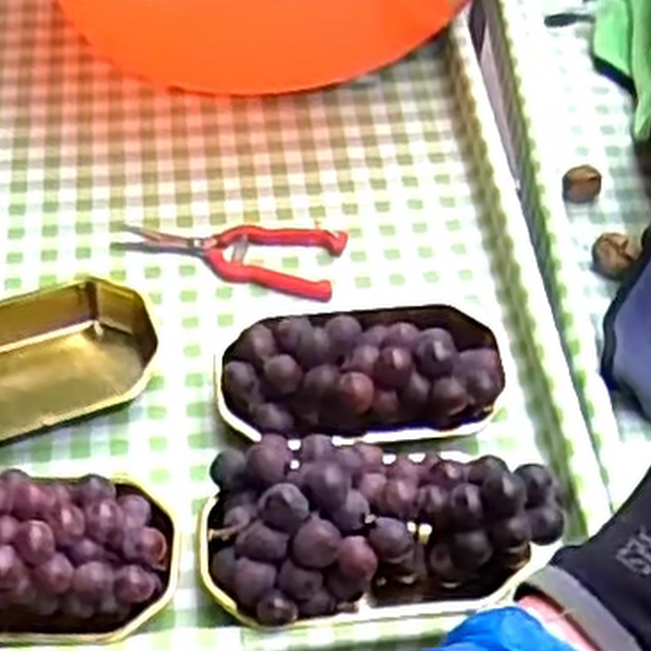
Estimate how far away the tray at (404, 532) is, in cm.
76.9
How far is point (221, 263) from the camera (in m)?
0.973
